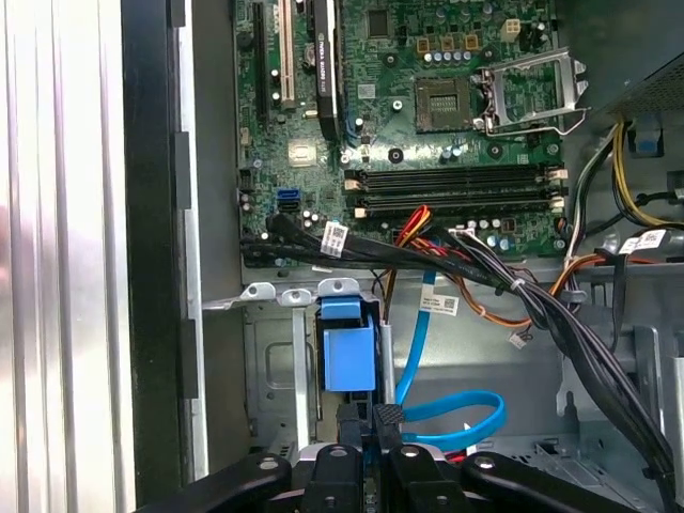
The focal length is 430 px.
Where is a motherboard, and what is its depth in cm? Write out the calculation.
Position in the image: (367, 125)
Edge pixels: (238, 129), (553, 129)
Apparent size = 553 − 238 = 315 px
True size ≈ 23.1 cm
Distance from the camera = focal length × true size ÷ apparent size = 430 × 23.1 ÷ 315 = 31.5 cm
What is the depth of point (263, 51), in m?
0.321
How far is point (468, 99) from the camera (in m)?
0.320
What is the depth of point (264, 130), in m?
0.325
